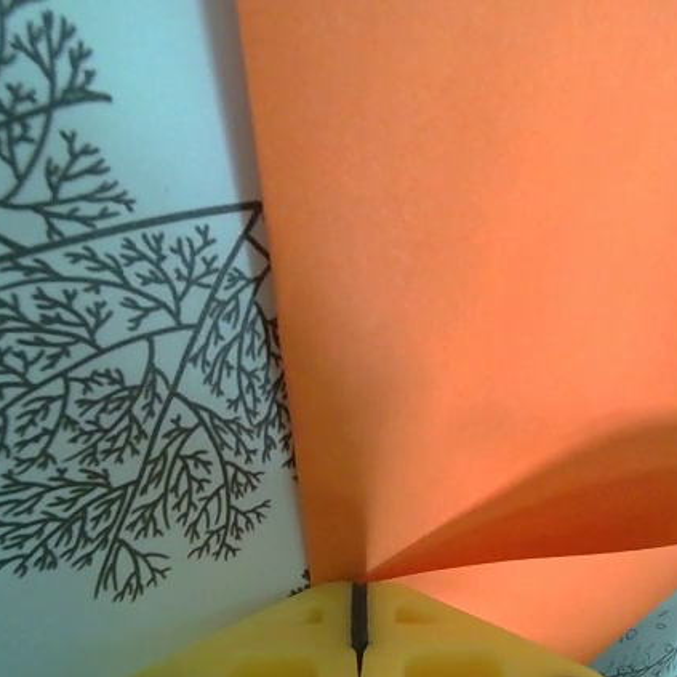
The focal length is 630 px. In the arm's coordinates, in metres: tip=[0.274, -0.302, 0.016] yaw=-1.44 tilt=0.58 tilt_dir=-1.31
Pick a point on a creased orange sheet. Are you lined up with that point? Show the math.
Creased orange sheet: pixel (527, 196)
Going straight down, the gripper lands at: (351, 606)
Error right in the image ≈ 0.029 m
Error up in the image ≈ 0.058 m
Image right, in the arm's axes = (cos(yaw), sin(yaw)) = (cos(-1.44), sin(-1.44)) = (0.130, -0.991)
Image up, in the arm's axes = (-sin(yaw), cos(yaw)) = (0.991, 0.130)
Move = error right * image right + error up * image up = 0.029 * (0.130, -0.991) + 0.058 * (0.991, 0.130) = (0.061, -0.021) m
Goal = tip + move = (0.274, -0.302) + (0.061, -0.021) = (0.335, -0.323) m
Distance to move = sqrt(0.061^2 + (-0.021)^2) = 0.065 m
Lined up (within 0.02 m)? 0.065 >= 0.02, so no
